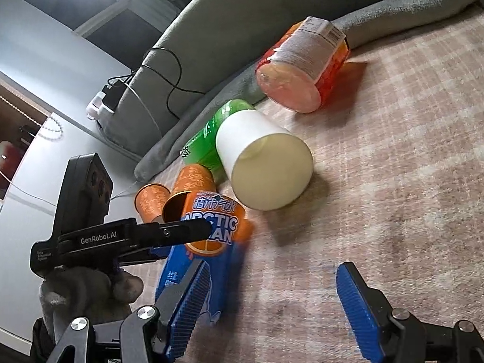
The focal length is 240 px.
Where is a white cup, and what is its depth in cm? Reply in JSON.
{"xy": [268, 164], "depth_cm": 19.3}
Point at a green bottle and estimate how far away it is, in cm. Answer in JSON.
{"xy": [200, 150], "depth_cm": 31.3}
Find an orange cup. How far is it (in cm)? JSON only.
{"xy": [193, 176], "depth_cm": 29.1}
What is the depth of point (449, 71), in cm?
15.4
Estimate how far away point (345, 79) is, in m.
0.249
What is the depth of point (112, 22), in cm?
66.9
